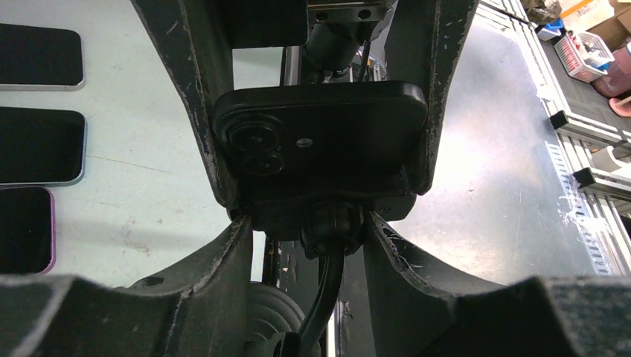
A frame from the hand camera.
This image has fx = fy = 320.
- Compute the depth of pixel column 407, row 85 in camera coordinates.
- 3.9in
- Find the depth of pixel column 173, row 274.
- 3.0in
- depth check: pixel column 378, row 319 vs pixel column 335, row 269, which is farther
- pixel column 335, row 269
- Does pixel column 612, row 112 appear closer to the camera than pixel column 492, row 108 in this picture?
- no
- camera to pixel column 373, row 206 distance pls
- 5.2in
